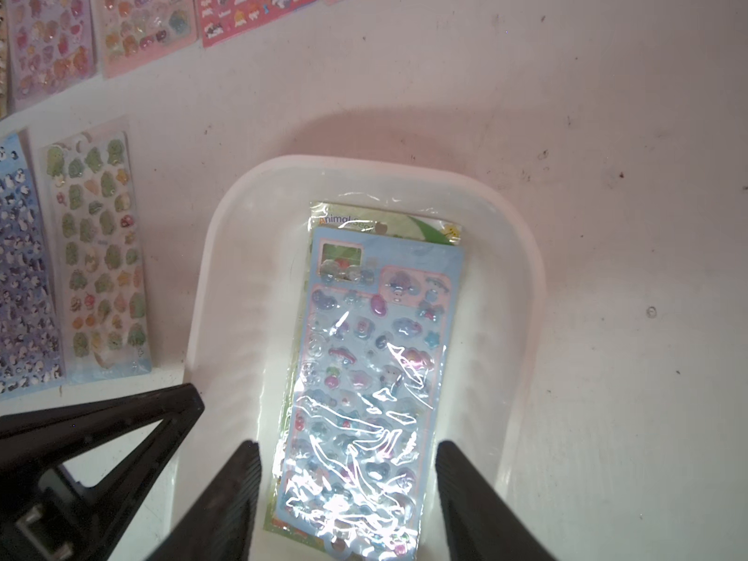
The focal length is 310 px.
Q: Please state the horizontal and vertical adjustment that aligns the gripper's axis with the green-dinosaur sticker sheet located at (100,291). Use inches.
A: left: 8.4in, down: 1.6in
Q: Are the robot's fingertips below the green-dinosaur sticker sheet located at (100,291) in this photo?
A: yes
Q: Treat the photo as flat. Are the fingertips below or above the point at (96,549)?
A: above
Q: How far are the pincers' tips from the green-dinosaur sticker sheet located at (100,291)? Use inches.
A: 11.0in
